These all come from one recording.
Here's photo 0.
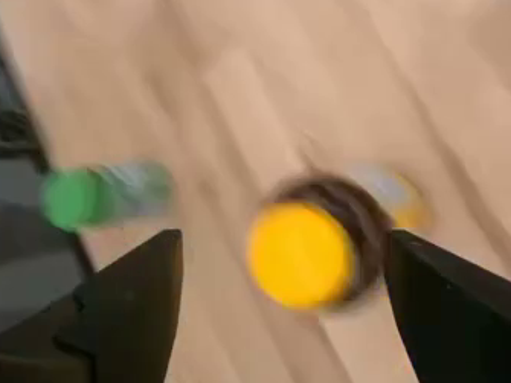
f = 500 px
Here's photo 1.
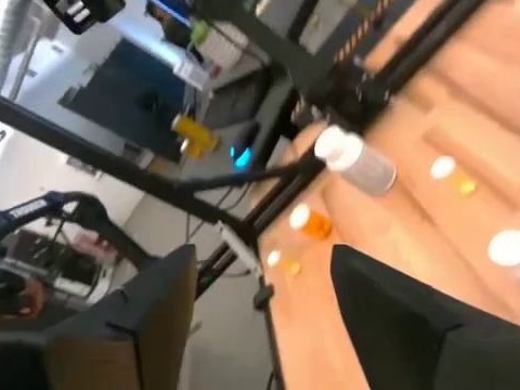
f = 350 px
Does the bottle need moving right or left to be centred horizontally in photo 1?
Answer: Left.
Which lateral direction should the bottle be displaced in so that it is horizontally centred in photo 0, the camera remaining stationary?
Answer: Right.
